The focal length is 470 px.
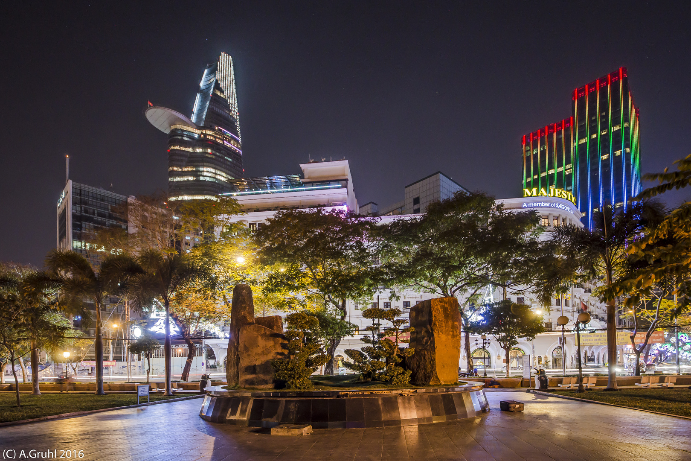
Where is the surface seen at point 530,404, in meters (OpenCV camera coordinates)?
(6.41, 6.00, 16.27)

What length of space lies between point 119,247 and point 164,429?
2546cm

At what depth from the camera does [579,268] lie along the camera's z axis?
73.2 feet

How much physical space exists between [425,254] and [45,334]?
17.4 m

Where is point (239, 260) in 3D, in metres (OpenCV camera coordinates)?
(-6.14, 1.74, 27.25)

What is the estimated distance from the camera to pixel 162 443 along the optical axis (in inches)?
388

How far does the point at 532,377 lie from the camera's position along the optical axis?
23.9 metres

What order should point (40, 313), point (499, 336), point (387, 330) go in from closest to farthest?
point (387, 330) → point (40, 313) → point (499, 336)

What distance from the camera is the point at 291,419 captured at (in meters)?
11.6

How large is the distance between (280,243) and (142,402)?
993cm

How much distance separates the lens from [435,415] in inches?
479

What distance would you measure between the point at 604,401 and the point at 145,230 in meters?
32.4

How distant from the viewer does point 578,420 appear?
12094 mm

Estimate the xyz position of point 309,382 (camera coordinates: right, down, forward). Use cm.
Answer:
(-100, 426, 1320)

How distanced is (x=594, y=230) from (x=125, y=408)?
2122cm

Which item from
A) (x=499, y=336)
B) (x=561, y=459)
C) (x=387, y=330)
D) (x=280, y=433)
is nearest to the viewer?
(x=561, y=459)

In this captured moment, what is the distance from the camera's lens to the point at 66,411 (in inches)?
587

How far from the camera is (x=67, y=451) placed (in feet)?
29.4

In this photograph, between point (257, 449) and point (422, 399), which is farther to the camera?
point (422, 399)

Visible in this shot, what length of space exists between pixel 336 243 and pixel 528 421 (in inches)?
574

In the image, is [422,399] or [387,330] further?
[387,330]

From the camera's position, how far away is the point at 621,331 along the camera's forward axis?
3538 cm

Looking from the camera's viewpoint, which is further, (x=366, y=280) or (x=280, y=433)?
(x=366, y=280)
